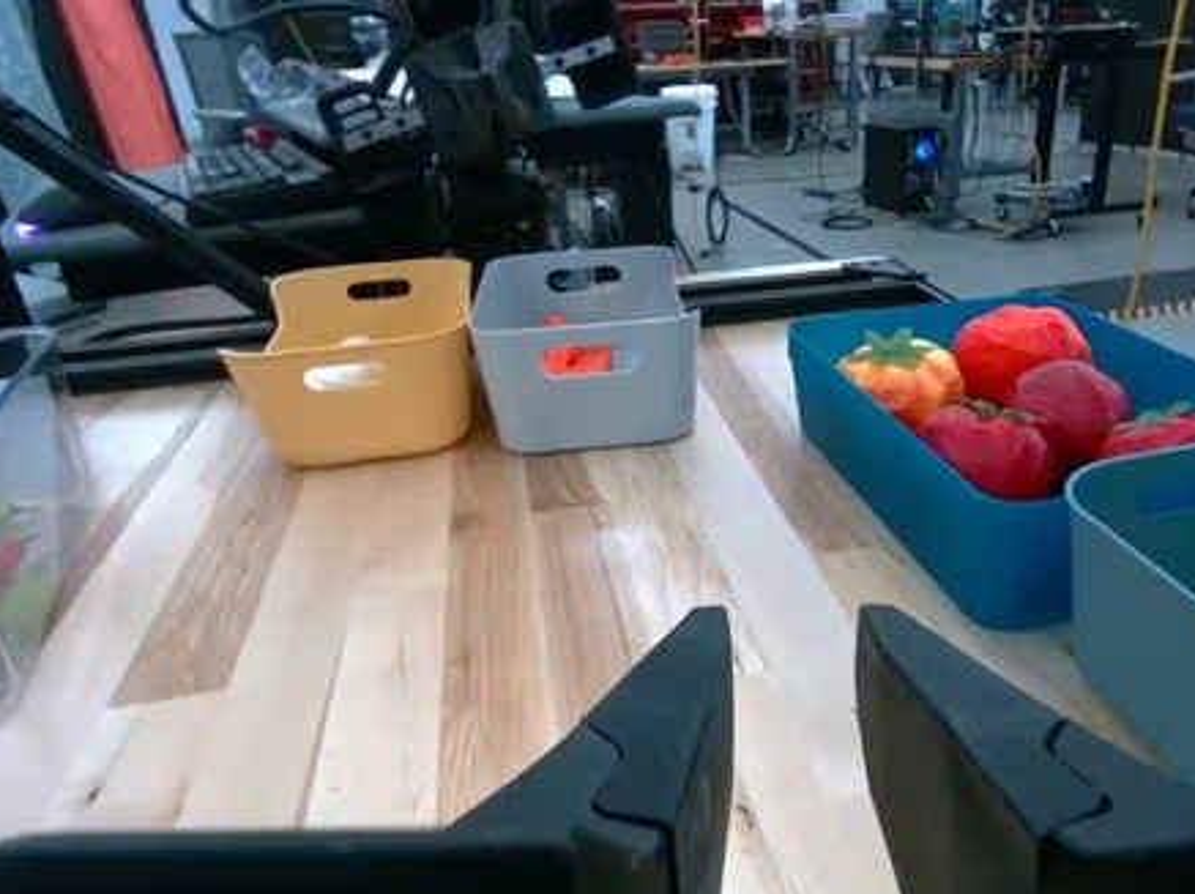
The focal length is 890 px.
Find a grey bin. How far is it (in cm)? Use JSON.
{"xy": [602, 288], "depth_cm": 68.4}
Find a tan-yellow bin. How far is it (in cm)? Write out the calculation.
Position in the image: (354, 384)
Opposite edges: (230, 374), (469, 354)
Apparent size = √((469 − 230)² + (374 − 354)²) = 240 px
True size ≈ 13.4 cm
Distance = focal length × true size ÷ apparent size = 890 × 13.4 ÷ 240 = 49.7 cm
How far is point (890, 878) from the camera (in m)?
0.27
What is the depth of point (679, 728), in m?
0.07
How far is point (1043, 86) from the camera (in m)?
4.88
